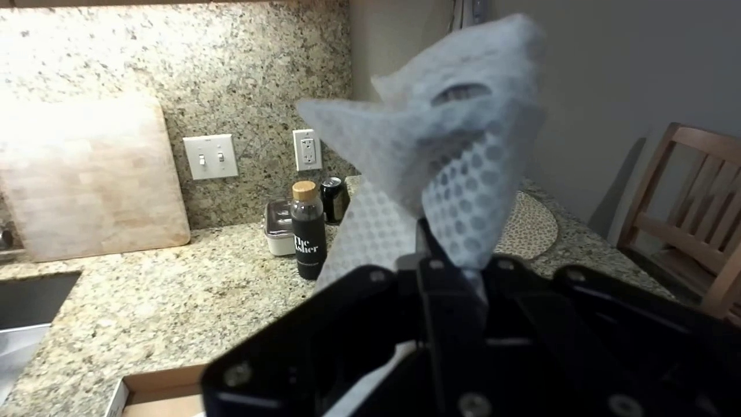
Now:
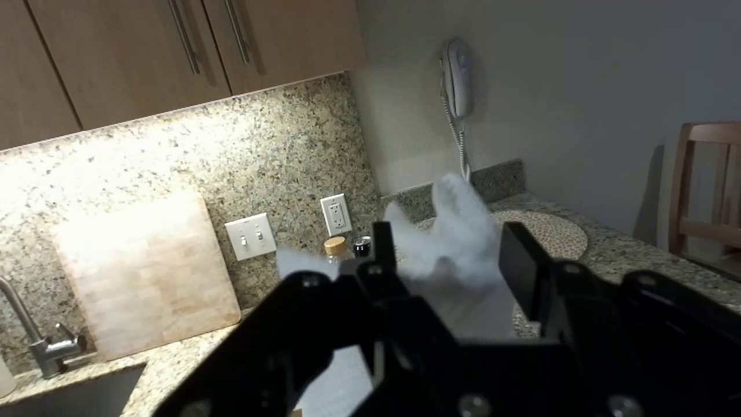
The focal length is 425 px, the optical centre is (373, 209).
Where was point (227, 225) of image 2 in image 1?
[185, 139]
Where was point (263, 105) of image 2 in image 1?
[244, 10]
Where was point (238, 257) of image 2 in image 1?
[194, 176]
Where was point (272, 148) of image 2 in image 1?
[248, 64]
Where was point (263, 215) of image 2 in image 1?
[227, 136]
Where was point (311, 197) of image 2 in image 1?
[284, 126]
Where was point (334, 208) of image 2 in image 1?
[307, 142]
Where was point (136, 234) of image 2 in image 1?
[77, 133]
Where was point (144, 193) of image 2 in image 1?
[90, 87]
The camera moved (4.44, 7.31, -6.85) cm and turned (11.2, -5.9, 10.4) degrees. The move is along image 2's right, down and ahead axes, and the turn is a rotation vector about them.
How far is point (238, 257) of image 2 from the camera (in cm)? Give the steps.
Same point in image 1: (194, 176)
Lens distortion: small
With the camera's turn undone = (194, 176) rotated by (-11.2, 5.9, -10.4) degrees = (246, 287)
Disparity in y = 287 - 257 = 30 px
Pixels from centre = 287 - 209 = 78 px
Depth = (focal length * move down - pixels from centre * move ahead) / disparity = (425 * 7.31 - 78 * (-6.85)) / 30 = (3106.75 - (-534.3)) / 30 = 3641.05 / 30 = 121.4 cm
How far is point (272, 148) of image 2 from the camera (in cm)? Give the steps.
Same point in image 1: (248, 64)
Lens distortion: small
With the camera's turn undone = (248, 64) rotated by (-11.2, 5.9, -10.4) degrees = (283, 173)
Disparity in y = 173 - 148 = 25 px
Pixels from centre = 173 - 209 = -36 px
Depth = (focal length * move down - pixels from centre * move ahead) / disparity = (425 * 7.31 - (-36) * (-6.85)) / 25 = (3106.75 - 246.6) / 25 = 2860.15 / 25 = 114.4 cm
